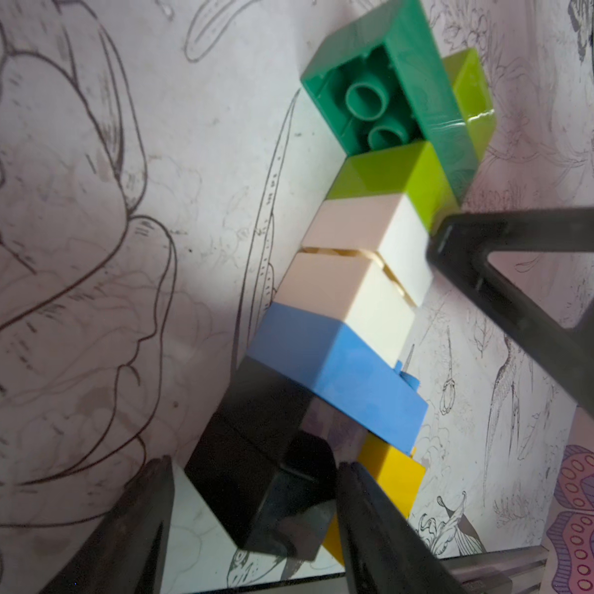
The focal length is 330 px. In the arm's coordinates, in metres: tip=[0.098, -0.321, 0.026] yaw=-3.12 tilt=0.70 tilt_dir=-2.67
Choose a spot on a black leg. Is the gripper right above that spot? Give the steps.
Black leg: at (248, 493)
Where the gripper would land: (256, 480)
Error right in the picture ≈ -0.008 m
Error up in the picture ≈ 0.005 m (measured in the arm's xy plane; from this camera angle, the point appears below the landing spot)
Picture right, in the arm's axes = (cos(yaw), sin(yaw)) = (cos(-3.12), sin(-3.12)) = (-1.000, -0.022)
Picture up, in the arm's axes = (-sin(yaw), cos(yaw)) = (0.022, -1.000)
Move = error right × picture right + error up × picture up = -0.008 × (-1.000, -0.022) + 0.005 × (0.022, -1.000) = (0.008, -0.005) m
Target = tip + move = (0.098, -0.321) + (0.008, -0.005) = (0.106, -0.326) m
Distance to move = √(0.008² + (-0.005)²) = 0.009 m
Lined up (within 0.02 m)? 0.009 < 0.02, so yes
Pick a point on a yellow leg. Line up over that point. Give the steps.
Yellow leg: at (392, 472)
Where the gripper would land: (256, 480)
Error right in the picture ≈ 0.042 m
Error up in the picture ≈ -0.006 m (measured in the arm's xy plane; from this camera angle, the point appears above the landing spot)
Picture right, in the arm's axes = (cos(yaw), sin(yaw)) = (cos(-3.12), sin(-3.12)) = (-1.000, -0.022)
Picture up, in the arm's axes = (-sin(yaw), cos(yaw)) = (0.022, -1.000)
Move = error right × picture right + error up × picture up = 0.042 × (-1.000, -0.022) + (-0.006) × (0.022, -1.000) = (-0.042, 0.005) m
Target = tip + move = (0.098, -0.321) + (-0.042, 0.005) = (0.056, -0.316) m
Distance to move = √((-0.042)² + 0.005²) = 0.042 m
Lined up before the move (within 0.02 m)? 0.042 ≥ 0.02, so no
